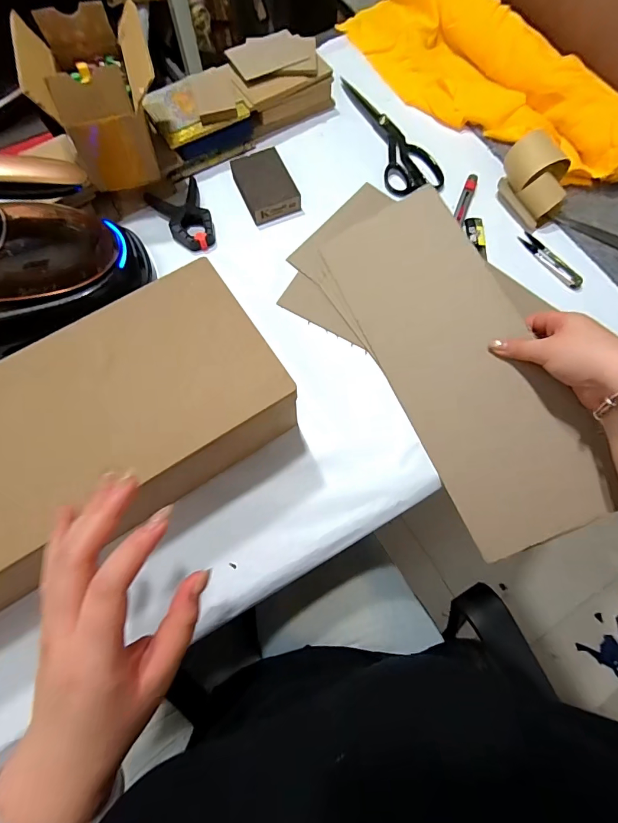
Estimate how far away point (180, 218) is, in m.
0.515
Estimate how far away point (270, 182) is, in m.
0.536
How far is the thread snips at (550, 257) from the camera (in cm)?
52.4
